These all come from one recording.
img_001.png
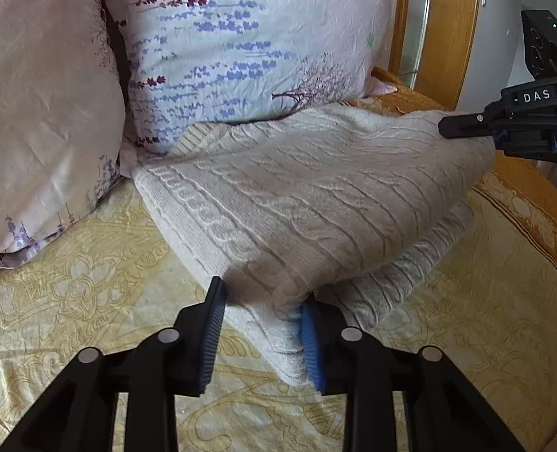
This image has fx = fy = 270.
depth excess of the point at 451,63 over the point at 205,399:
91.4 cm.
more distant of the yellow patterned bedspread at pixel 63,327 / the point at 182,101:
The point at 182,101.
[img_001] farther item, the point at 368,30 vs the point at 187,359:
The point at 368,30.
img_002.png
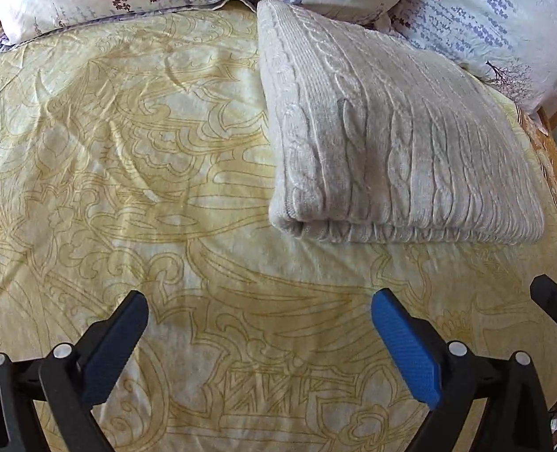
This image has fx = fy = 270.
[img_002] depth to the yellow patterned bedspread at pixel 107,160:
13.4 cm.
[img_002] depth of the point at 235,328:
11.9 cm.
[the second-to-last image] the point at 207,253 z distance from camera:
14.1 cm.
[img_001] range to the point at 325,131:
26.5 cm.
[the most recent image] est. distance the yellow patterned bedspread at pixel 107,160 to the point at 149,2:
20.6 cm.
